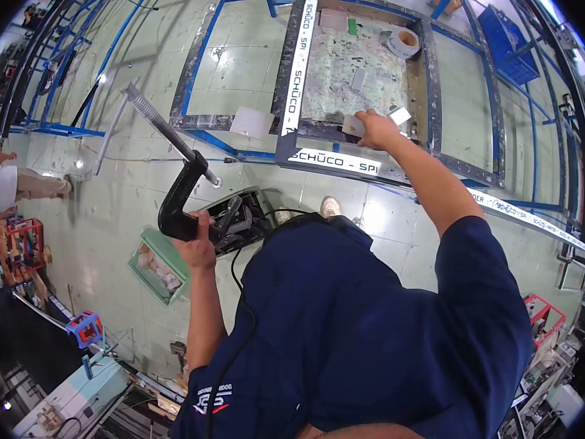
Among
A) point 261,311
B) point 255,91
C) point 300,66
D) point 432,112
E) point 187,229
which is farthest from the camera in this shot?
point 255,91

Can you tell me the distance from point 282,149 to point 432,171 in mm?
312

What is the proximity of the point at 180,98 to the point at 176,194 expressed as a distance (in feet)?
1.651

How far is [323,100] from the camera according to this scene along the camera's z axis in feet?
2.192

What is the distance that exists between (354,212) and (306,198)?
0.317 m

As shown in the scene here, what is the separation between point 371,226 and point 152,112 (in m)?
1.418

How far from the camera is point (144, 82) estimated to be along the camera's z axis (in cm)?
141.5

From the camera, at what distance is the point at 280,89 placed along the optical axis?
566mm

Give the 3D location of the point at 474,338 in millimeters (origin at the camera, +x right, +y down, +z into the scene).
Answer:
(166, 106, 131)

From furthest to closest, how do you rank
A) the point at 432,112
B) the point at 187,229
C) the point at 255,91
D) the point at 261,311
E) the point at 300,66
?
the point at 255,91 → the point at 432,112 → the point at 300,66 → the point at 187,229 → the point at 261,311

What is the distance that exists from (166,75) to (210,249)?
186.1cm

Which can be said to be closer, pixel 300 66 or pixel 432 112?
pixel 300 66

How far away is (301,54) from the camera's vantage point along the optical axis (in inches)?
17.55

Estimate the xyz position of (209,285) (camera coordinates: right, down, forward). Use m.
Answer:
(-0.165, 0.130, 0.412)

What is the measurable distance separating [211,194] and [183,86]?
94.0 cm

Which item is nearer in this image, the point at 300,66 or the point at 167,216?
the point at 167,216

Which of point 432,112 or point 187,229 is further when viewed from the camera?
point 432,112

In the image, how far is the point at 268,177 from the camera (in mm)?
1408

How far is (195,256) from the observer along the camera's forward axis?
0.385 meters

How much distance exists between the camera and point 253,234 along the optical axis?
4.209ft

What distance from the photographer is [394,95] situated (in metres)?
0.648

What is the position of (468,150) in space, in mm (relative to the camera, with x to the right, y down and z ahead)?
(1400, -553, 1318)

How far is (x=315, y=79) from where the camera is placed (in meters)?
0.662
